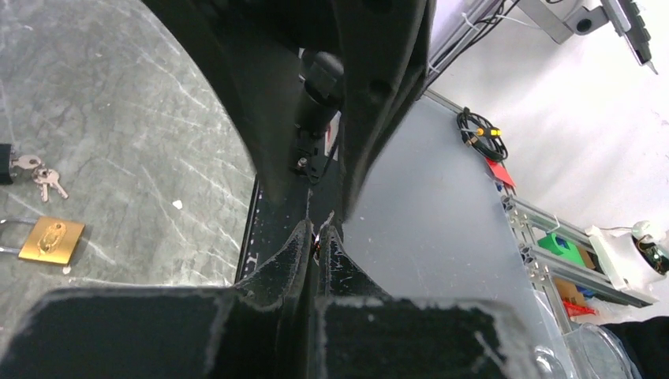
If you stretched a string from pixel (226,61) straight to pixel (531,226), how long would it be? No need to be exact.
It's about 0.77 m.
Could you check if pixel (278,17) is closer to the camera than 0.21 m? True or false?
true
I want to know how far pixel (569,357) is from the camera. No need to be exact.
It's about 0.53 m away.
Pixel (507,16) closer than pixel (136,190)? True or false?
false
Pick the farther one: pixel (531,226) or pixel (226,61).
Pixel (531,226) is farther.
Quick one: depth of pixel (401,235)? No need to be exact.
0.49 m, roughly.
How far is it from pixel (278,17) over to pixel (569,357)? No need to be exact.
approx 0.65 m
